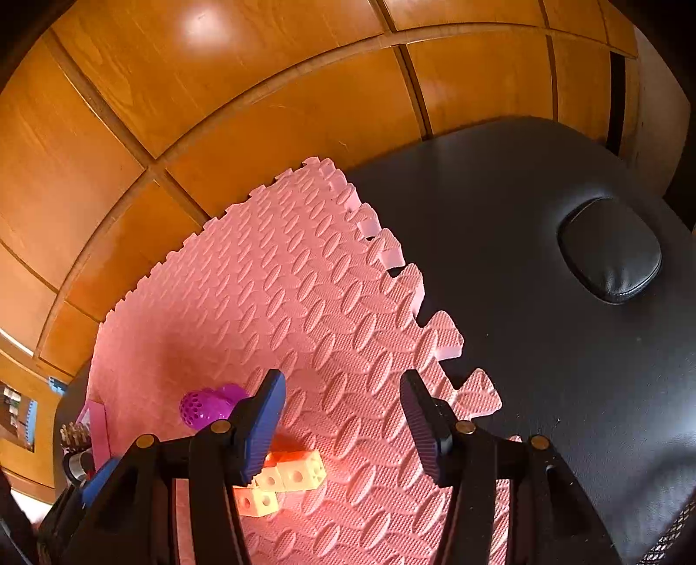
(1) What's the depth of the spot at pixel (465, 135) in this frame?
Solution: Roughly 11.9 inches.
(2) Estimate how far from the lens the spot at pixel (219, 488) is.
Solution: 2.0 inches.
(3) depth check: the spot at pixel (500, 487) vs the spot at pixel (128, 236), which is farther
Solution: The spot at pixel (128, 236), I'd say.
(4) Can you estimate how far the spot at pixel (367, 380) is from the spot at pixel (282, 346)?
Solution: Best guess: 2.9 inches.
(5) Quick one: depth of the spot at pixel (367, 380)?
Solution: Approximately 6.5 inches.
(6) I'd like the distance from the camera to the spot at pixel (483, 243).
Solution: Depth: 7.7 inches.
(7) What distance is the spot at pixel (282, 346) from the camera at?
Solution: 8.0 inches, roughly.
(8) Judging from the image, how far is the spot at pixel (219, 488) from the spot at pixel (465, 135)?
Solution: Approximately 17.2 inches.
